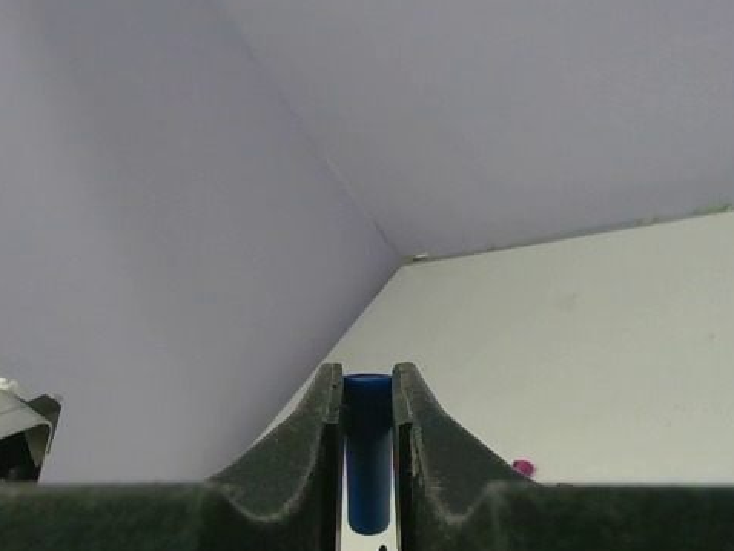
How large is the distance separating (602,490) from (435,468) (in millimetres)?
49

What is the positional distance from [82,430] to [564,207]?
0.646 m

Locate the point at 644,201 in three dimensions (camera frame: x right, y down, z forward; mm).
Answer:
(309, -82, 670)

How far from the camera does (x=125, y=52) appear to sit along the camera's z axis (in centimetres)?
78.6

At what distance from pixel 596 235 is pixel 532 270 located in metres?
0.083

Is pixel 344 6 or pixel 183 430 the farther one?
pixel 183 430

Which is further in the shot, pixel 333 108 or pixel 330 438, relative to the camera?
pixel 333 108

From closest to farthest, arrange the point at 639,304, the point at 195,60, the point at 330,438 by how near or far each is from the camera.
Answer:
1. the point at 330,438
2. the point at 639,304
3. the point at 195,60

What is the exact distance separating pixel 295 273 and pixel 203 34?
355 millimetres

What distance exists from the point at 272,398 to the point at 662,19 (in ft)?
2.147

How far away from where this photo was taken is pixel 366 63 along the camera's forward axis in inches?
30.65

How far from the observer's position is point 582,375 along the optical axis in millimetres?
519

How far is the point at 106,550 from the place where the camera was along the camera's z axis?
32mm

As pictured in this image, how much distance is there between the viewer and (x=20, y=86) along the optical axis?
712mm

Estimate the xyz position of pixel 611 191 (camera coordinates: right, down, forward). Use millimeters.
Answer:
(279, -96, 687)

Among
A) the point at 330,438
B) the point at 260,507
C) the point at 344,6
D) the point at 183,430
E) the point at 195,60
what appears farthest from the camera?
the point at 195,60

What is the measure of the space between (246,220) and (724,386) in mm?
636

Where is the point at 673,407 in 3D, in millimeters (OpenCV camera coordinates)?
(224, 96, 430)

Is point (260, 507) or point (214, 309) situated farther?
point (214, 309)

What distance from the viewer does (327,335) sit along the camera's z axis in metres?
0.928

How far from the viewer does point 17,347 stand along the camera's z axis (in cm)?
68.6

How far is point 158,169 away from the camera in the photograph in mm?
798

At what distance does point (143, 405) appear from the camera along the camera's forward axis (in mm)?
761
